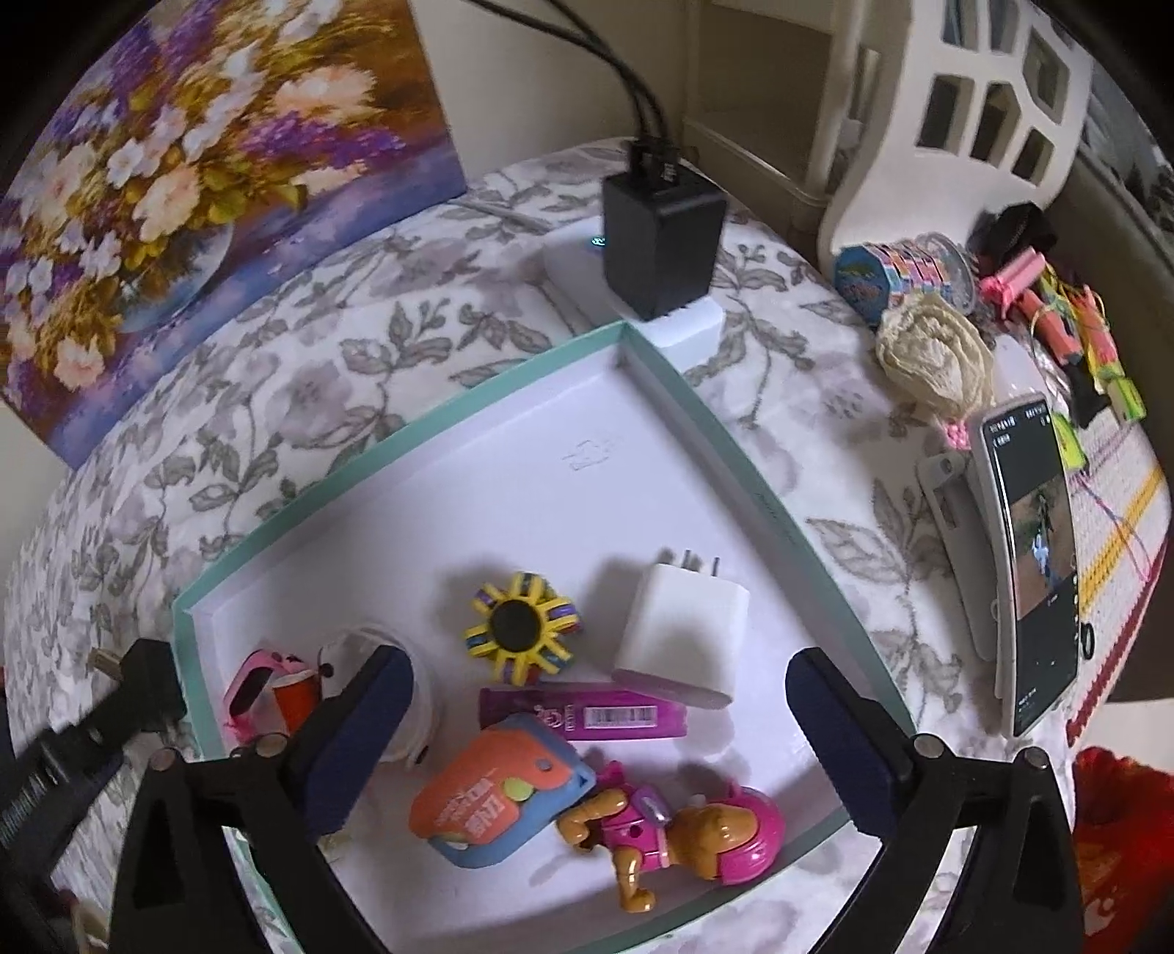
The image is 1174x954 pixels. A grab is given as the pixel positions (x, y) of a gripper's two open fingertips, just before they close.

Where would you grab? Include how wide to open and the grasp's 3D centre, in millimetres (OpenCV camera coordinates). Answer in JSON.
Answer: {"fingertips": [[500, 702], [567, 567]], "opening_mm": 60, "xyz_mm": [-24, 45, 169]}

